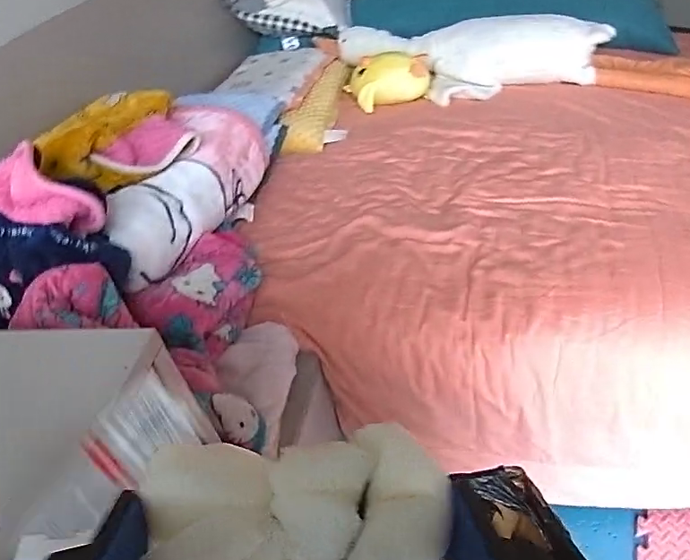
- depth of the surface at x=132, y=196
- Around 75.2 centimeters.
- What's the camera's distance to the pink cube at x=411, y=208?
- No pink cube visible.
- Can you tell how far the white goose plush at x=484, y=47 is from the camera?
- Around 128.8 centimeters.
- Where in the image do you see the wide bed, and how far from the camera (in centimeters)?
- x=608, y=256, 79.1 centimeters
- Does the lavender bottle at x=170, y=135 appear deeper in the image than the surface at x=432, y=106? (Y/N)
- Can't see any lavender bottle.
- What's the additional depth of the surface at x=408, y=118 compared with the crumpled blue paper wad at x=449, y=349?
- Not in this picture.
